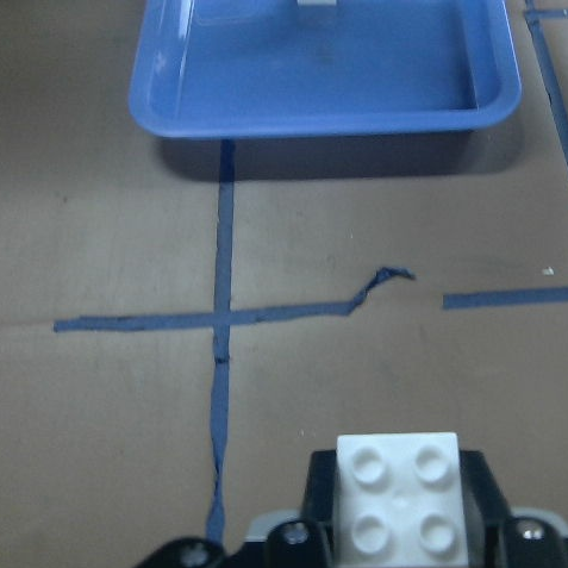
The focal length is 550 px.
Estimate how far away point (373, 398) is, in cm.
31.3
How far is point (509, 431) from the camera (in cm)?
30.3
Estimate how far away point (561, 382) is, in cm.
31.5
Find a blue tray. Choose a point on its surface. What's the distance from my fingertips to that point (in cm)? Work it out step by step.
Where the fingertips would meet: pixel (396, 485), depth: about 16.0 cm
Blue tray: pixel (225, 68), depth: about 42.3 cm
Forward = object depth - fingertip depth = 42.3 - 16.0 = 26.3 cm
Right of the fingertips: about -11.1 cm
Down from the fingertips: about -22.4 cm
Total distance = sqrt(forward^2 + right^2 + down^2) = sqrt(26.3^2 + (-11.1)^2 + (-22.4)^2) = 36.3 cm
